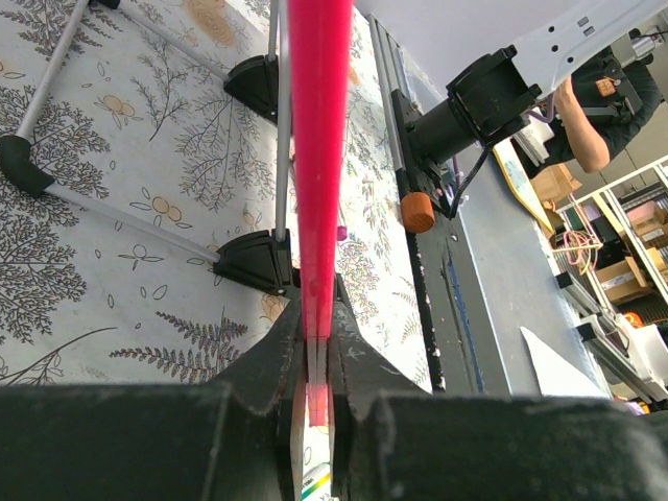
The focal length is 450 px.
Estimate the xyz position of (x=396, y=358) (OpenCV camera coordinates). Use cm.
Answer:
(4.4, 7.6, 31.8)

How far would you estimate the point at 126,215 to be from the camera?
20.4 cm

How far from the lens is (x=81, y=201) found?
0.189 metres

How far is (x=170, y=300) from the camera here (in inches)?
7.89

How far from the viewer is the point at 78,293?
170 millimetres

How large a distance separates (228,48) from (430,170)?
282 mm

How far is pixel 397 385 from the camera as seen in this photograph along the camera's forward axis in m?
0.080

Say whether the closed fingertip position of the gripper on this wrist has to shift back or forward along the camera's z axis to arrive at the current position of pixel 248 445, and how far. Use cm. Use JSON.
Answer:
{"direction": "back", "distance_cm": 10.3}

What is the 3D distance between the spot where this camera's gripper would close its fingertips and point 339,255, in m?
0.179

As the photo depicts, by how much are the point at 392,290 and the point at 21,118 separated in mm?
267

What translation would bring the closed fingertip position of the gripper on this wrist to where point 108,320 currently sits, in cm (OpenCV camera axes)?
(-8.3, 0.8, 2.5)

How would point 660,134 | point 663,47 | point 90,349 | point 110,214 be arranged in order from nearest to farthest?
point 90,349 < point 110,214 < point 663,47 < point 660,134

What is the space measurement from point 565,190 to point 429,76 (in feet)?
10.423

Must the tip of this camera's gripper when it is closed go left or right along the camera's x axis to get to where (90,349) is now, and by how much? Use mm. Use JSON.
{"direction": "left", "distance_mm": 85}

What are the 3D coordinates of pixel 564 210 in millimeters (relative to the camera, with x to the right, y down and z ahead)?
(2073, -361, 4078)

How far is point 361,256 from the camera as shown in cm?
35.0

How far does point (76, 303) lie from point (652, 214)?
15.122 feet

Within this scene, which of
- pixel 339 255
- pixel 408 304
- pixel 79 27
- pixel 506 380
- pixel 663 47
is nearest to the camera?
pixel 79 27

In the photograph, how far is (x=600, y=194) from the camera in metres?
4.094

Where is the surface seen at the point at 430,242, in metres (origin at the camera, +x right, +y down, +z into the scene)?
(0.099, -0.008, 0.466)

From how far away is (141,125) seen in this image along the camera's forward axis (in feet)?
0.779

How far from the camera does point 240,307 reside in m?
0.230

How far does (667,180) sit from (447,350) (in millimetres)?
4396

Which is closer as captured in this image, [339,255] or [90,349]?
[90,349]

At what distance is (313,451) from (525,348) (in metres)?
0.399

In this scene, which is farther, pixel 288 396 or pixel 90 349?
pixel 90 349

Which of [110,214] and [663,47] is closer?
[110,214]
